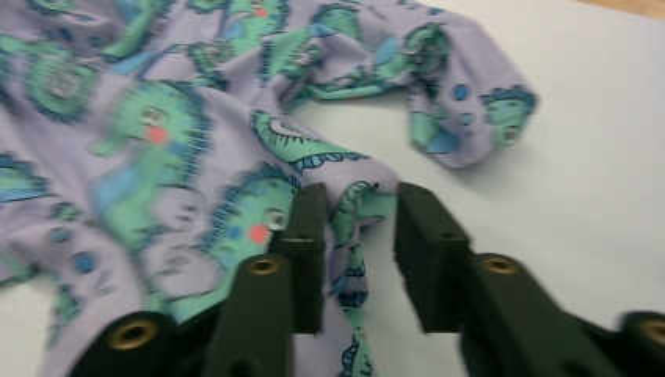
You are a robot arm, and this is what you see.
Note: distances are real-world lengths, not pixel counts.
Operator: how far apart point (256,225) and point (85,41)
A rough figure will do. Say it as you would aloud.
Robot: One hundred eighty-six millimetres.
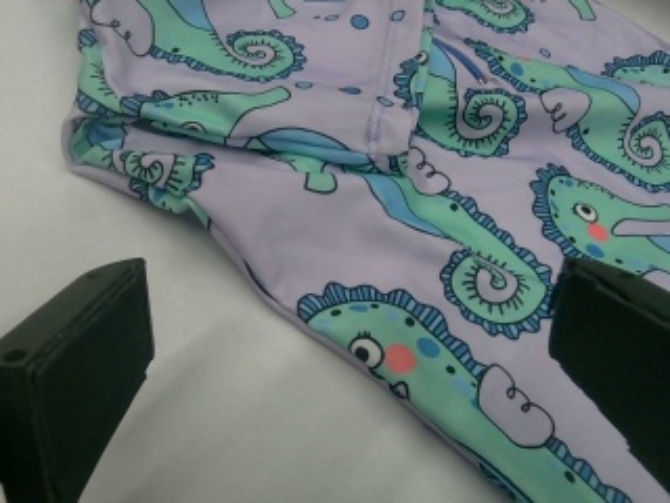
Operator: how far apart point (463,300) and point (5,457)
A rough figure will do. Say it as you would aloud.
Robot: One hundred twenty-one millimetres.
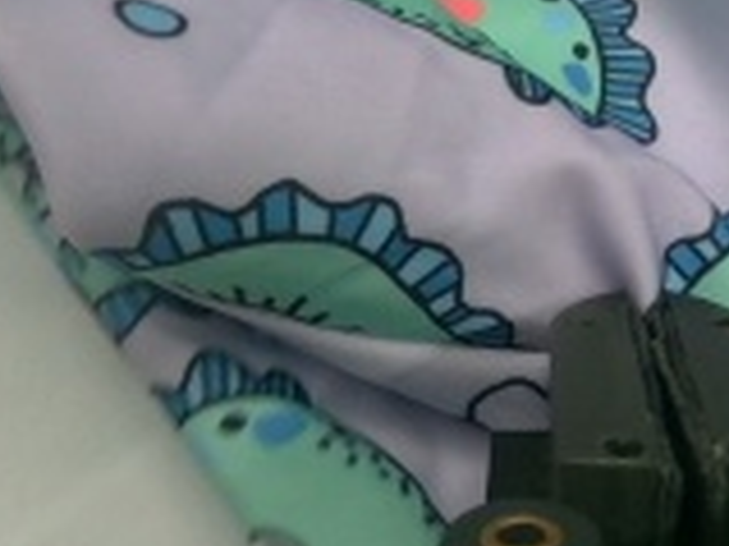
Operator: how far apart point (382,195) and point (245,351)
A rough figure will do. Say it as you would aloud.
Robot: Twenty millimetres.
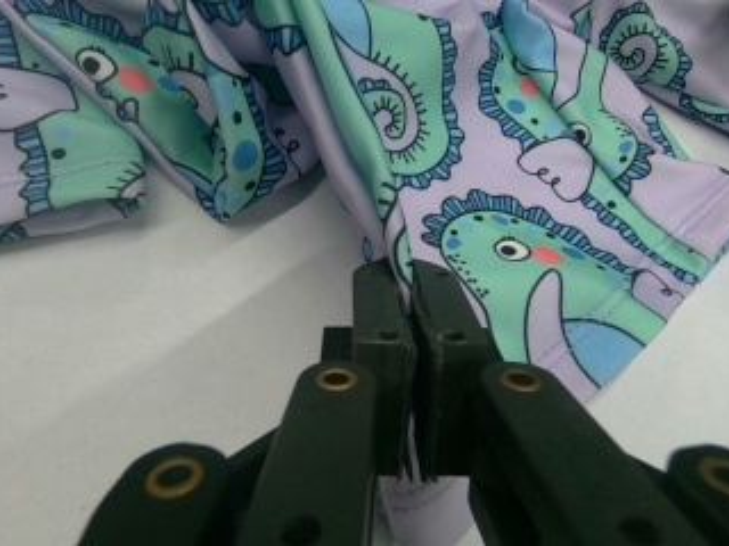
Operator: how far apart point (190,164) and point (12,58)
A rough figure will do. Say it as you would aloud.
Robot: Fifty-one millimetres.
